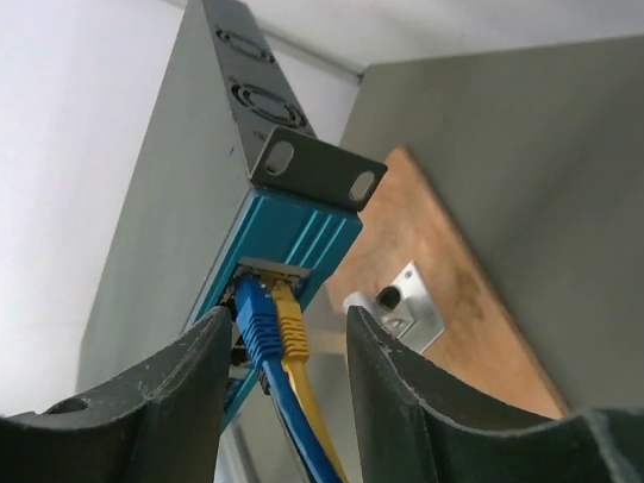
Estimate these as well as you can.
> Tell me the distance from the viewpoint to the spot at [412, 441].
2.6 inches
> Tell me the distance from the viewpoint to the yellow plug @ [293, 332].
6.2 inches
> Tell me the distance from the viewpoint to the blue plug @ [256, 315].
6.1 inches
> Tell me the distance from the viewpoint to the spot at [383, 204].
24.4 inches
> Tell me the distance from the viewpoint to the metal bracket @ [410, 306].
20.3 inches
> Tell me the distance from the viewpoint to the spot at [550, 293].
15.3 inches
